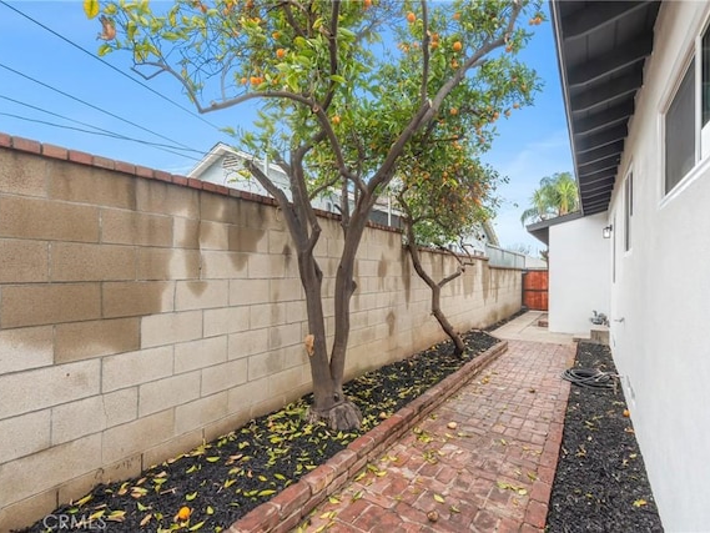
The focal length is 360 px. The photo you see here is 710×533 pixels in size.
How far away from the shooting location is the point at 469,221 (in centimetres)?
693

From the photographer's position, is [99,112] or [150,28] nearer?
[150,28]

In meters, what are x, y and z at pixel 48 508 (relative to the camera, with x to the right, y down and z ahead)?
(-1.92, 1.51, 2.29)

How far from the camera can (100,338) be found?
8.33 ft

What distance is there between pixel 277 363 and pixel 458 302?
6058mm

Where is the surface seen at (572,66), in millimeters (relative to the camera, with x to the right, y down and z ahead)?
(2214, -2033, 3618)

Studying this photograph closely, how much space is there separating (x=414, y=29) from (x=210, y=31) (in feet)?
6.81

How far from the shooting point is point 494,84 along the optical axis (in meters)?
4.55

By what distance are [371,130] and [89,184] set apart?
2.88 metres

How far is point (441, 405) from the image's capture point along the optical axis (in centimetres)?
474

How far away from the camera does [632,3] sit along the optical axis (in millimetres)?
2898

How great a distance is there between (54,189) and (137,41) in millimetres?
1149

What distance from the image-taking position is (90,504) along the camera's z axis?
7.84ft

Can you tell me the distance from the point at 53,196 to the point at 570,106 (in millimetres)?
4993

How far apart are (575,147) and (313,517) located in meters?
5.76

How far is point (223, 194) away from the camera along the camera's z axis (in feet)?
11.1

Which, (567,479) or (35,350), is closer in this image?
(35,350)

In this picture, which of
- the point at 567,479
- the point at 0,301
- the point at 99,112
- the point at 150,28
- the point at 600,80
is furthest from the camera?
the point at 99,112

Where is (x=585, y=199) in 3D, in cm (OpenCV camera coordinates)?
(566, -165, 869)

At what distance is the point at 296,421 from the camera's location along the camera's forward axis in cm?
372

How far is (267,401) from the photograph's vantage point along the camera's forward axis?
3.85m

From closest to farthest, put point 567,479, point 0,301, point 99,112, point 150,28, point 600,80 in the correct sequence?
point 0,301 → point 150,28 → point 567,479 → point 600,80 → point 99,112

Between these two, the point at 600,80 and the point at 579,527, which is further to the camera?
the point at 600,80
